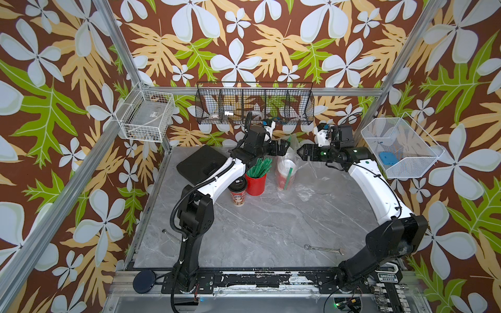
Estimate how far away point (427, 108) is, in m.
0.72
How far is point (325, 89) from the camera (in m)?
0.96
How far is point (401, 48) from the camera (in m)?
0.82
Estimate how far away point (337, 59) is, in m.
0.84
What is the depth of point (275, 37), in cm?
77.9
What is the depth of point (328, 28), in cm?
75.8
